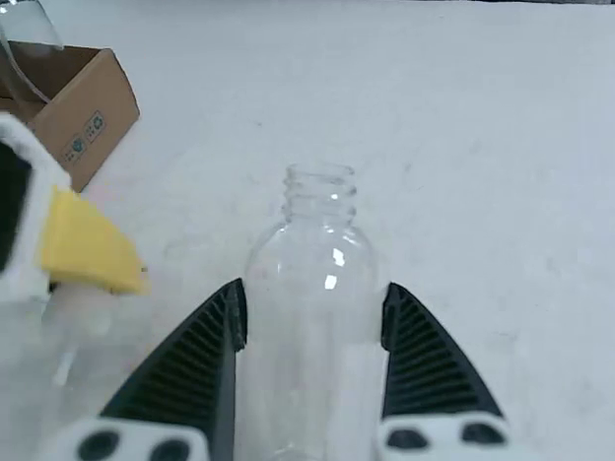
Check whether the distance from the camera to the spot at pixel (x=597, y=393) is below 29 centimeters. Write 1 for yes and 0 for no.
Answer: 1
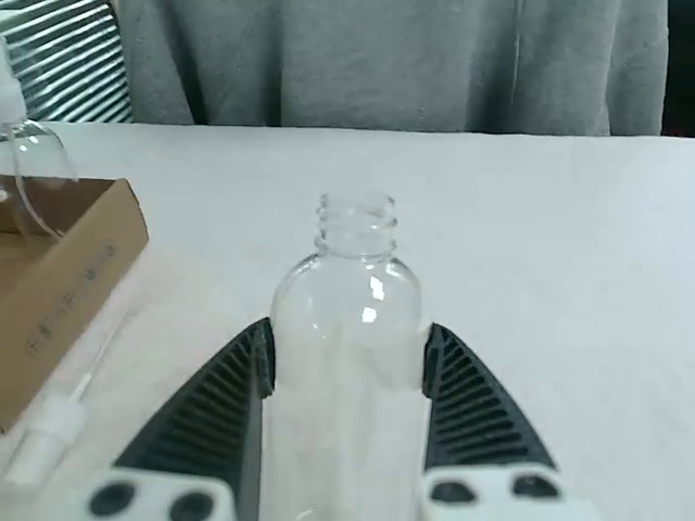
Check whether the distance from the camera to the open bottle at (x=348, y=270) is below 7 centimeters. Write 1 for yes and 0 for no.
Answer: 0
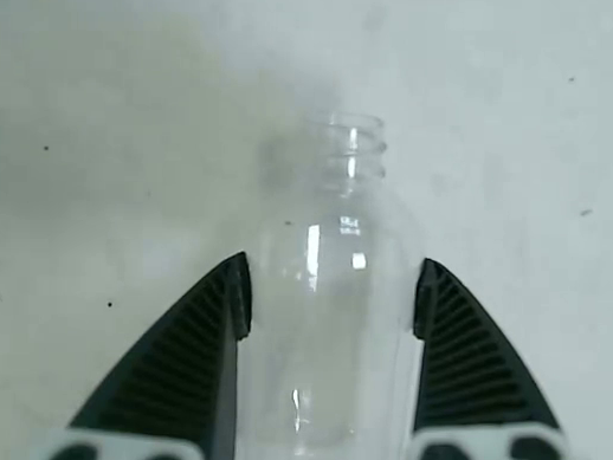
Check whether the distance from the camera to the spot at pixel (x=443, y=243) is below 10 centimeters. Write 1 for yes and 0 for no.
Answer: 0
